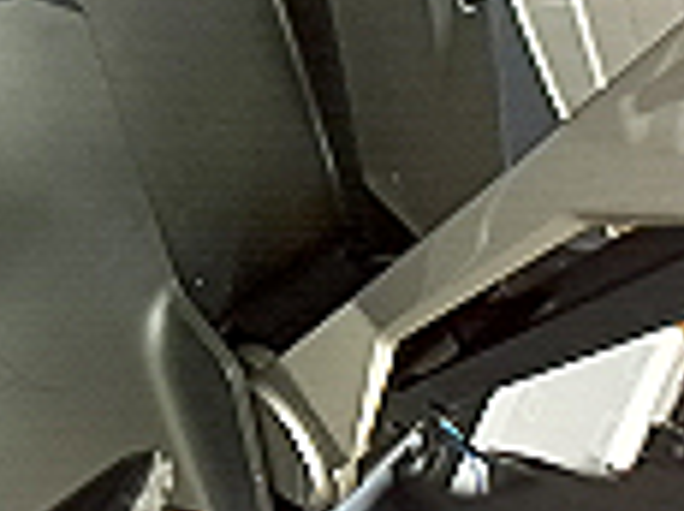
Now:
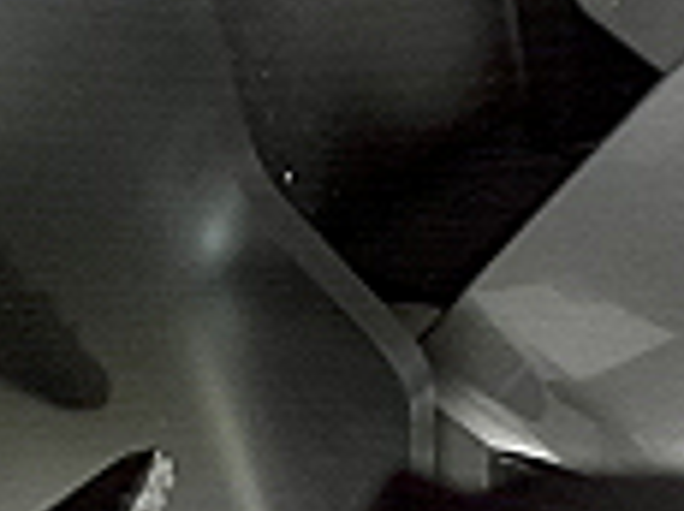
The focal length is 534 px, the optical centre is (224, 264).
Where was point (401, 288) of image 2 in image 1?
[251, 336]
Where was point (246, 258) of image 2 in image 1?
[171, 324]
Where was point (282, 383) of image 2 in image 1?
[187, 378]
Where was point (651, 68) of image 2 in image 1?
[404, 219]
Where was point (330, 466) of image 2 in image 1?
[210, 417]
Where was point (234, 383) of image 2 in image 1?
[167, 378]
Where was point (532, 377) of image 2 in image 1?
[284, 376]
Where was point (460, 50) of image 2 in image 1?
[304, 207]
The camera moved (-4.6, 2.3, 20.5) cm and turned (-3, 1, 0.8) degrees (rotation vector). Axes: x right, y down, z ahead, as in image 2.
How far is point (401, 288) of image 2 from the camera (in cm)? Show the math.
In image 1: (251, 336)
Lens distortion: small
Corrected for the turn = (251, 336) rotated by (3, -1, -0.8) degrees = (242, 307)
Shift in x = 242 - 401 = -159 px
Pixels from centre = 242 - 224 = 18 px
Depth = (focal length * move right - pixels from centre * move ahead) / shift = (534 * (-4.6) - 18 * 20.5) / (-159) = (-2456.4 - 369) / (-159) = -2825.4 / (-159) = 17.8 cm
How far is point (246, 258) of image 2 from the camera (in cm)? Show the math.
In image 1: (171, 324)
Lens distortion: small
Corrected for the turn = (171, 324) rotated by (3, -1, -0.8) degrees = (162, 297)
Shift in x = 162 - 246 = -84 px
Pixels from centre = 162 - 224 = -62 px
Depth = (focal length * move right - pixels from centre * move ahead) / shift = (534 * (-4.6) - (-62) * 20.5) / (-84) = (-2456.4 - (-1271)) / (-84) = -1185.4 / (-84) = 14.1 cm
